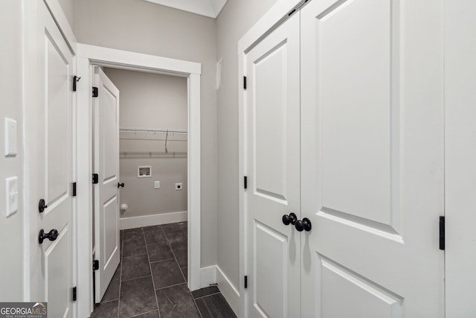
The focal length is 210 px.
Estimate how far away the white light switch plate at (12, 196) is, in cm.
73.6
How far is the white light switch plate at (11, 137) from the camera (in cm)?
72.8
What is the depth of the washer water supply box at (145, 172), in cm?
363.3
